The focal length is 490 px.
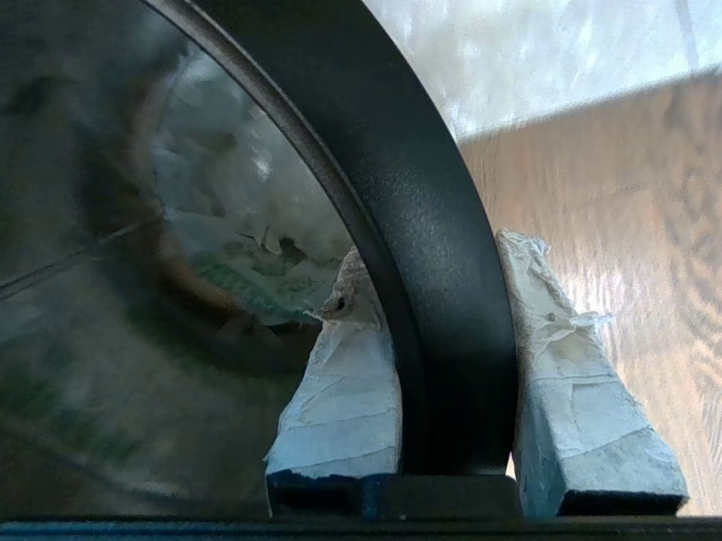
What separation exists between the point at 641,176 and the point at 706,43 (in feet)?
0.63

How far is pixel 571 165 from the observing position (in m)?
0.61

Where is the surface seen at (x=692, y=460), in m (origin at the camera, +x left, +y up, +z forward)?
(-0.455, -0.262, 0.626)

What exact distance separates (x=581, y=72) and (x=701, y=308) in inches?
13.98

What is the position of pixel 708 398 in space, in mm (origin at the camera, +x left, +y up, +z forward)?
(-482, -178, 631)

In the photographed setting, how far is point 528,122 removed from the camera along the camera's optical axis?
61.2 centimetres

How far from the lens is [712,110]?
600 mm

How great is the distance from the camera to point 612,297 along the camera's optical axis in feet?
2.04

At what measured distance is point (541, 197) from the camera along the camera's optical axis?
617mm

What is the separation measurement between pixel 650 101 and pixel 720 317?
1.011 feet

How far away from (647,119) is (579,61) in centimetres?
11.7

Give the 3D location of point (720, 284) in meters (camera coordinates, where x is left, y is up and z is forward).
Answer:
(-0.487, -0.019, 0.616)

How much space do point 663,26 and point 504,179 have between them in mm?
290

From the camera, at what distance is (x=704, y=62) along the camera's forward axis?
0.60 meters

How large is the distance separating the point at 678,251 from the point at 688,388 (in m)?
0.19

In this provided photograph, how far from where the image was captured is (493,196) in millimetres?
619

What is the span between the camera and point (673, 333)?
2.046ft

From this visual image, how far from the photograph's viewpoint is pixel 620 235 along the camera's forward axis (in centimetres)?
61.6
